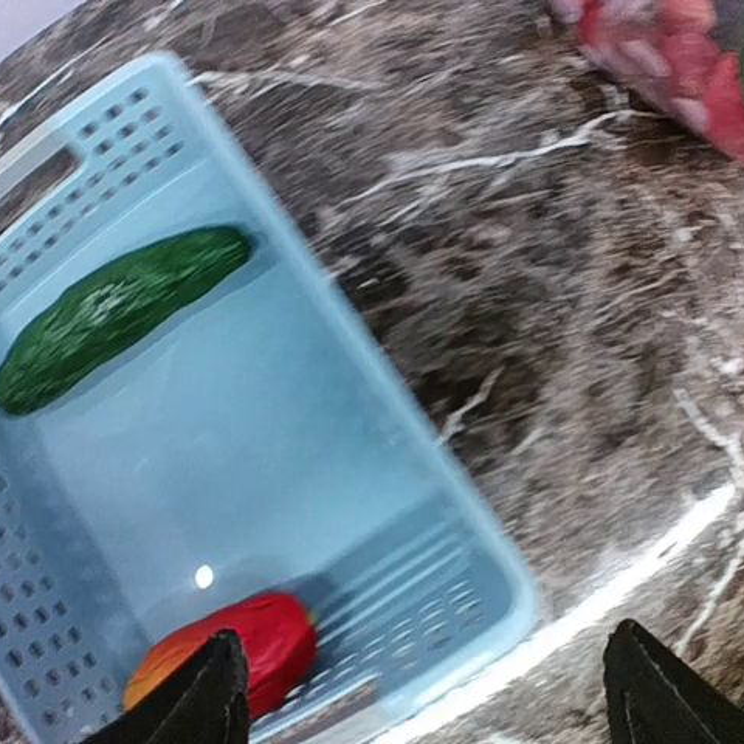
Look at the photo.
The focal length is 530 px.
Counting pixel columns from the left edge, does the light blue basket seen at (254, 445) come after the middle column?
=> no
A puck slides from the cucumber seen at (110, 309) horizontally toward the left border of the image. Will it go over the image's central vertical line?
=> no
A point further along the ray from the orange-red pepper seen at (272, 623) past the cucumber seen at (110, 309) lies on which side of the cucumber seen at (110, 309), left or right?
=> left
